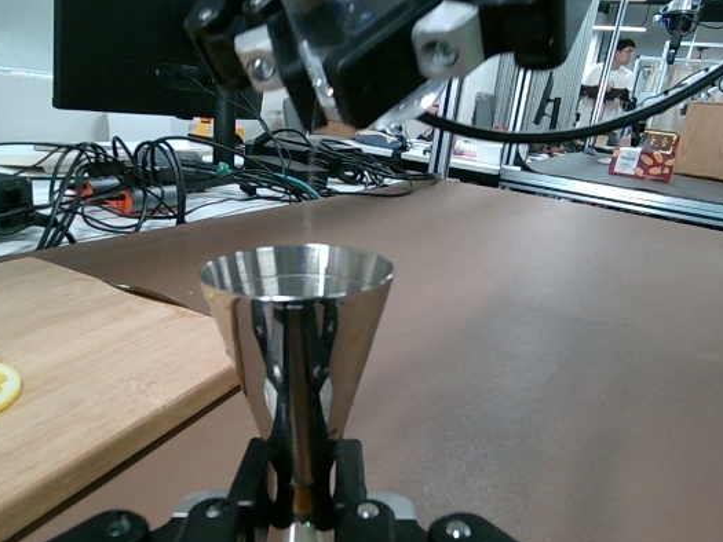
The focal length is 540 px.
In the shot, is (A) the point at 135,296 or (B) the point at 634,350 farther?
(B) the point at 634,350

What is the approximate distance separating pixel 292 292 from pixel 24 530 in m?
0.15

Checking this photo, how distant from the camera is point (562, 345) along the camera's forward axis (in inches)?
17.10

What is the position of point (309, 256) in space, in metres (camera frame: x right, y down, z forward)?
(-0.015, -0.004, 0.154)

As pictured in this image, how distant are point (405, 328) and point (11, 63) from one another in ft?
7.79

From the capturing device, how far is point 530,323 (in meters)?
0.47

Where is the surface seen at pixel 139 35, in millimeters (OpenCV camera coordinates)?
(-359, -382, 840)

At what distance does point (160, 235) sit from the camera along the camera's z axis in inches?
23.07

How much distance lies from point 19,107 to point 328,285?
221.7 centimetres

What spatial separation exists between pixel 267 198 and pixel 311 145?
379 millimetres

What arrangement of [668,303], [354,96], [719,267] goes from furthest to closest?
1. [719,267]
2. [668,303]
3. [354,96]

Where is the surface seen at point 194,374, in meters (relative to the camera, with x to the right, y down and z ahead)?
(-0.090, 0.056, 0.284)

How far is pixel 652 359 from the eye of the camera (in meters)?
0.43

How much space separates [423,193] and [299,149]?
29.5 centimetres

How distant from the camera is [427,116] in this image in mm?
257

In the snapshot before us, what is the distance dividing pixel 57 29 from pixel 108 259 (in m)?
0.45

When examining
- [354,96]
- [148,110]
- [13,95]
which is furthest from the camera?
[13,95]

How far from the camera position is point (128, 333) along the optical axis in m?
0.32

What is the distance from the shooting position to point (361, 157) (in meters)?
1.28

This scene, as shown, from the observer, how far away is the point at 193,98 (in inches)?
39.36

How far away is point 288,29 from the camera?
0.632ft

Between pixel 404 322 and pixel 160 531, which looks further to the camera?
pixel 404 322

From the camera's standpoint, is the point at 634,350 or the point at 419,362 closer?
the point at 419,362
